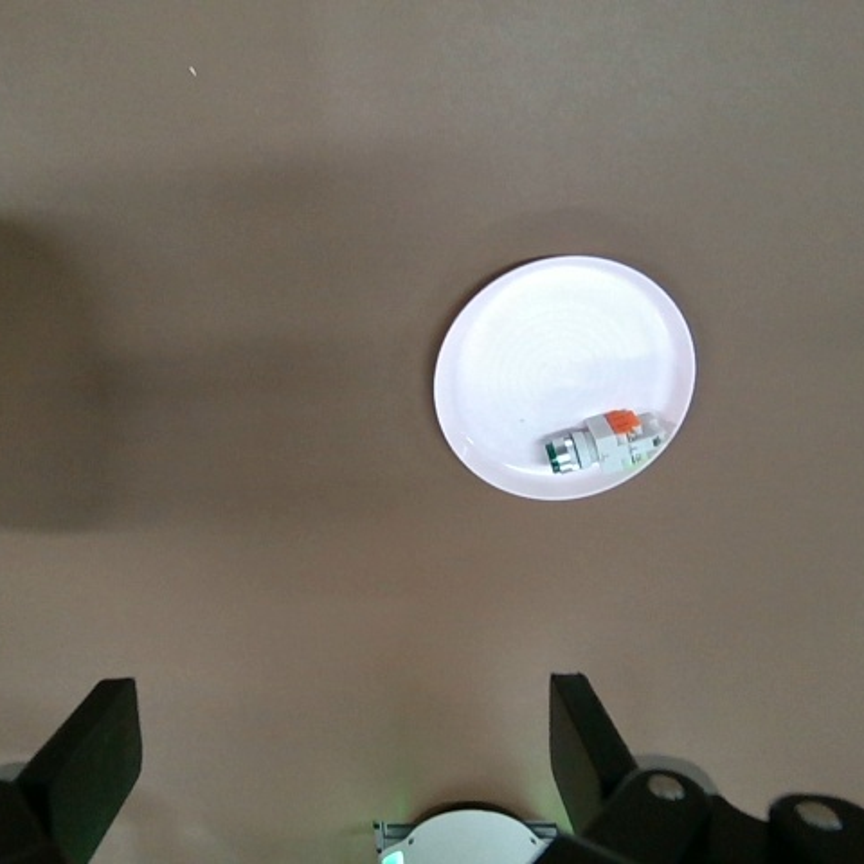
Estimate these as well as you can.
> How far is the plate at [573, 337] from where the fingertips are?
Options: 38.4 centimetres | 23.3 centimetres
38.4 centimetres
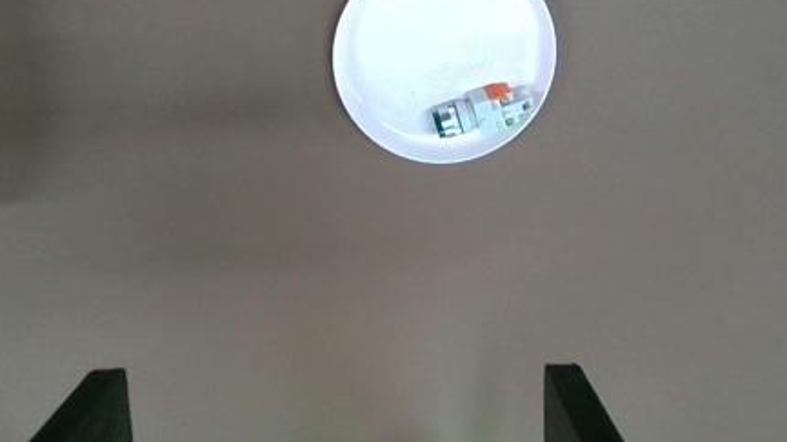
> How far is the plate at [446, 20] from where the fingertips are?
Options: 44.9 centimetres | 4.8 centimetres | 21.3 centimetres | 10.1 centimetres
44.9 centimetres
